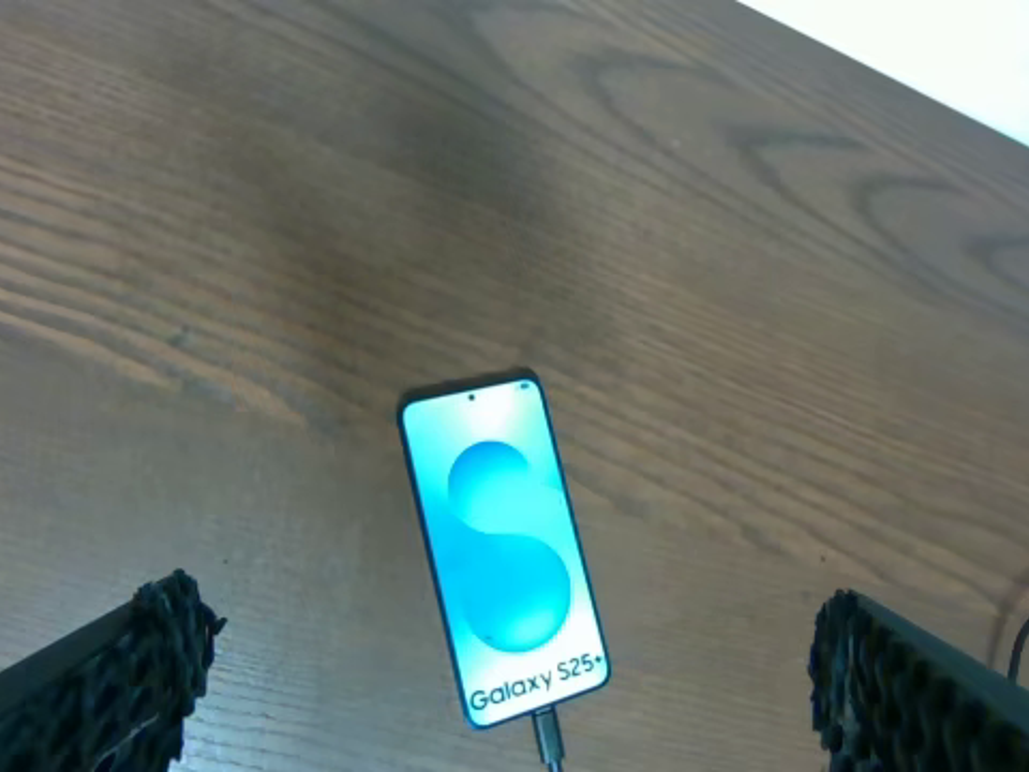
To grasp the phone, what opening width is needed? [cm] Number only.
7.3

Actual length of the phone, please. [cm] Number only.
16.2

